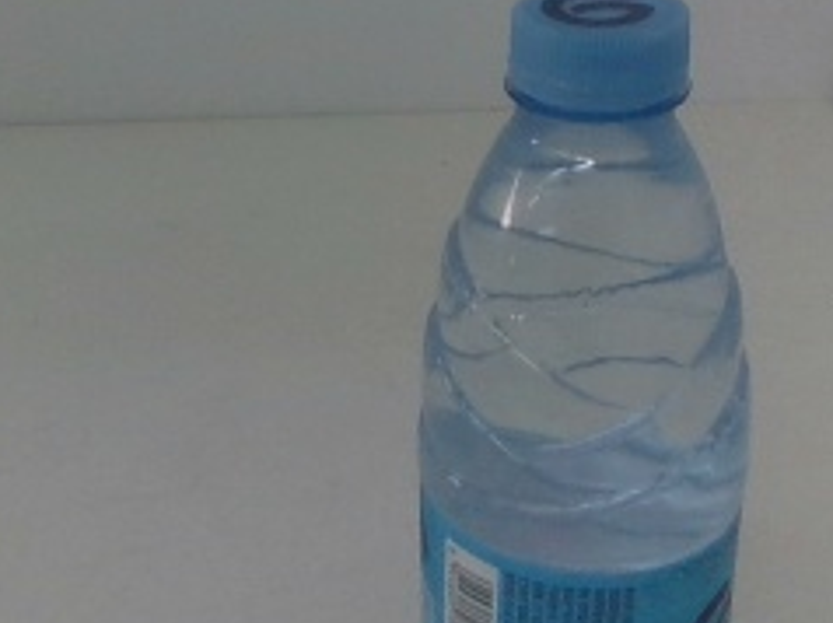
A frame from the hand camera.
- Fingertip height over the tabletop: 174mm
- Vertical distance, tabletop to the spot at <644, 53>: 163mm
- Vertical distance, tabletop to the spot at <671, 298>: 116mm
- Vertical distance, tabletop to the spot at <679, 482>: 80mm
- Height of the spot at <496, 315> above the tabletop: 110mm
